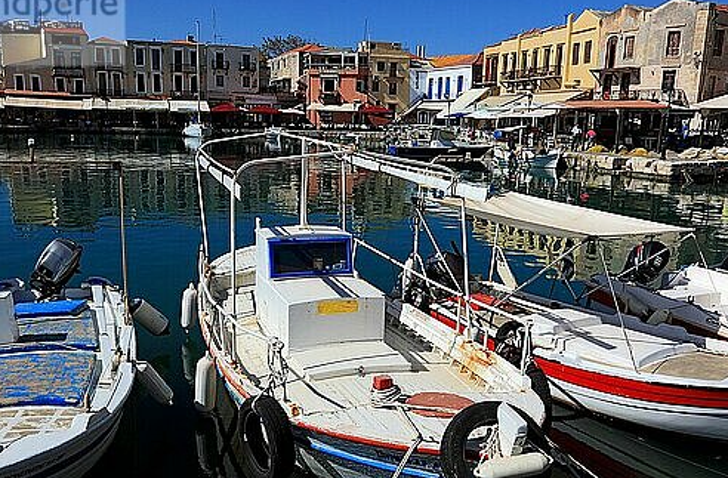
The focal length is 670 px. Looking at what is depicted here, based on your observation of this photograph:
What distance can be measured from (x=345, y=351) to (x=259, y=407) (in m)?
1.79

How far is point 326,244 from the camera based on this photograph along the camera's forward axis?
36.2ft

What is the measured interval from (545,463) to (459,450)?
0.86 metres

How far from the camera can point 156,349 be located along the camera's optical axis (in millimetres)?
13627

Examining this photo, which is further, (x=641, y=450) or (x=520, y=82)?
(x=520, y=82)

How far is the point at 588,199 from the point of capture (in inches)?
1598

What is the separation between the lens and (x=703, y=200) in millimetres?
40110

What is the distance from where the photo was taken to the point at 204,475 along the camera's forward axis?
30.8ft

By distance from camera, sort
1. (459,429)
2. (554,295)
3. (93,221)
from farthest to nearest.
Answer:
(93,221) > (554,295) > (459,429)

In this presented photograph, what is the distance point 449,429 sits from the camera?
719cm

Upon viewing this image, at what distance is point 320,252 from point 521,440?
5.13 m

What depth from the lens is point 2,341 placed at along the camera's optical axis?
389 inches

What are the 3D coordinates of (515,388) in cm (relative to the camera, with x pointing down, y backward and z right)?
(194, -876, 197)

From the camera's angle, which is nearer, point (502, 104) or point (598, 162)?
point (598, 162)

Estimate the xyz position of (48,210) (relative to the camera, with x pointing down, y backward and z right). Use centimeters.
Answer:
(-128, -3032, -1439)

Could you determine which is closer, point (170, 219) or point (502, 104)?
point (170, 219)

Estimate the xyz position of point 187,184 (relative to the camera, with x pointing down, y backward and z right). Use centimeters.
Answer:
(-340, -4165, -1100)

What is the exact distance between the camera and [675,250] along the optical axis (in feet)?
77.4

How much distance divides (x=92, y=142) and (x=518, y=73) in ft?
151

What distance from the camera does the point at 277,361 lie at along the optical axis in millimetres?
9556

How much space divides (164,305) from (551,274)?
446 inches

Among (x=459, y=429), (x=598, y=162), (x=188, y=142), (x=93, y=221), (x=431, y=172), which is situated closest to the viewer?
(x=459, y=429)

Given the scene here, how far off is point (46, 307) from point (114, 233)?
14.7m
